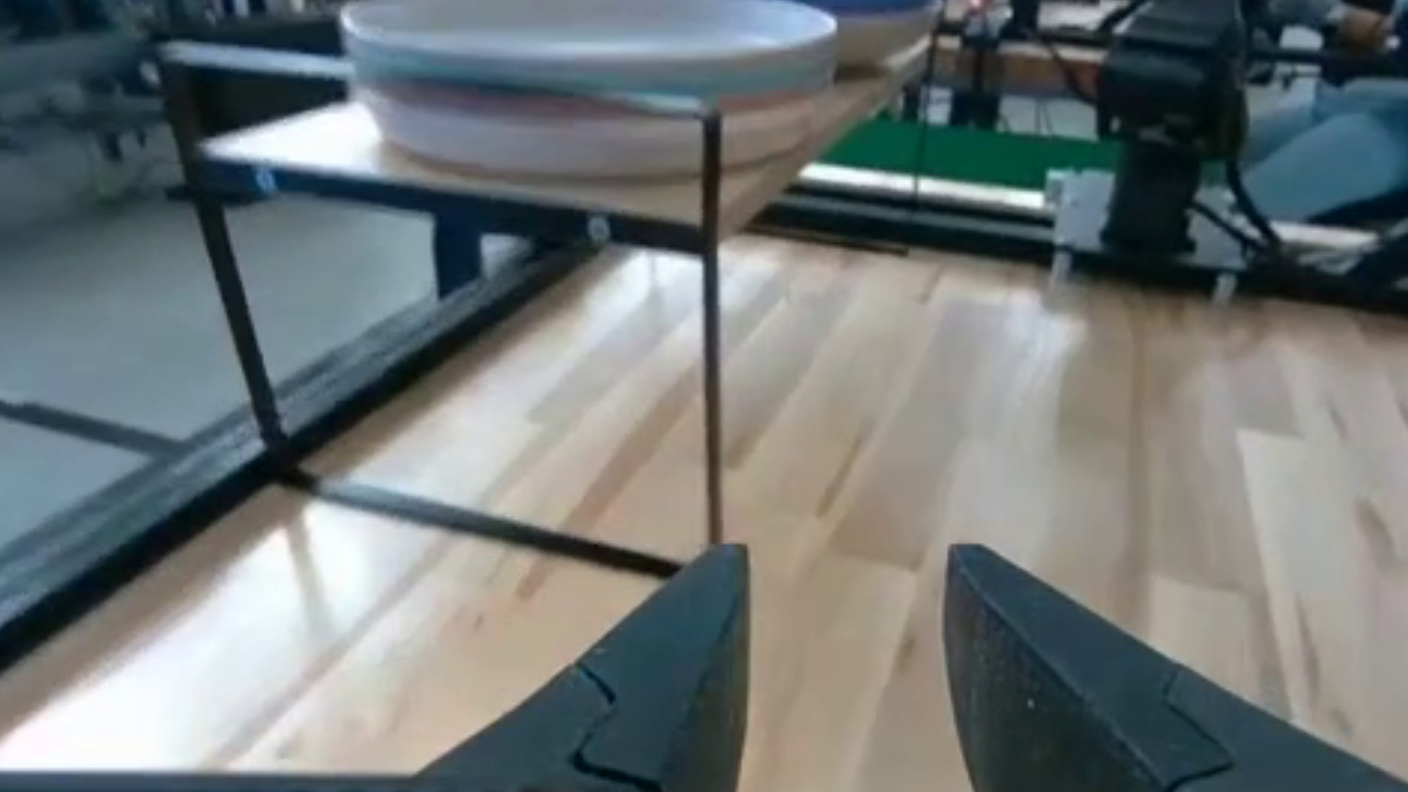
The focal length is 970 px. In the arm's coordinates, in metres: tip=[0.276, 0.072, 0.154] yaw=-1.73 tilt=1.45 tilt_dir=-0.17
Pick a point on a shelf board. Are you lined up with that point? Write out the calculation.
Shelf board: at (303, 150)
Where the gripper would land if it went straight down: below the image
Offset right in the image ≈ -0.177 m
Offset up in the image ≈ 0.261 m
Image right, in the arm's axes = (cos(yaw), sin(yaw)) = (cos(-1.73), sin(-1.73)) = (-0.159, -0.987)
Image up, in the arm's axes = (-sin(yaw), cos(yaw)) = (0.987, -0.159)
Move = offset right × image right + offset up × image up = -0.177 × (-0.159, -0.987) + 0.261 × (0.987, -0.159) = (0.286, 0.133) m
Target = tip + move = (0.276, 0.072) + (0.286, 0.133) = (0.562, 0.205) m
Length of the move = √(0.286² + 0.133²) = 0.315 m
Lined up (within 0.02 m)? 0.315 ≥ 0.02, so no
